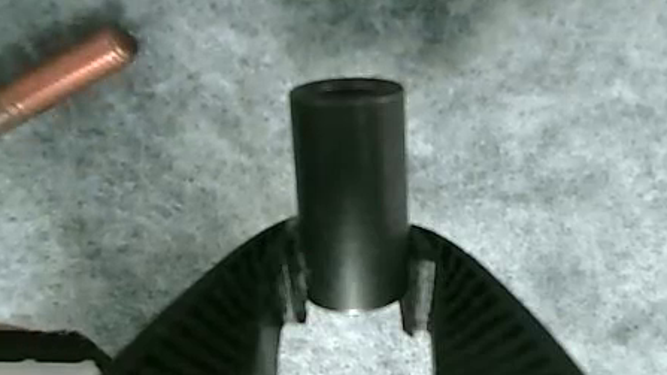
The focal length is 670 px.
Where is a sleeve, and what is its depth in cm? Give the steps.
Location: (348, 184)
Endpoints: (345, 78), (360, 309)
Size in the image = √((360 - 345)² + (309 - 78)²) = 231 px
Actual size ≈ 4.0 cm
Distance from the camera = focal length × actual size / size in the image = 670 × 4.0 / 231 = 11.6 cm
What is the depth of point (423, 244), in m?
0.121
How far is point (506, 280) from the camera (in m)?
0.172
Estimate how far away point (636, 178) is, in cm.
16.0
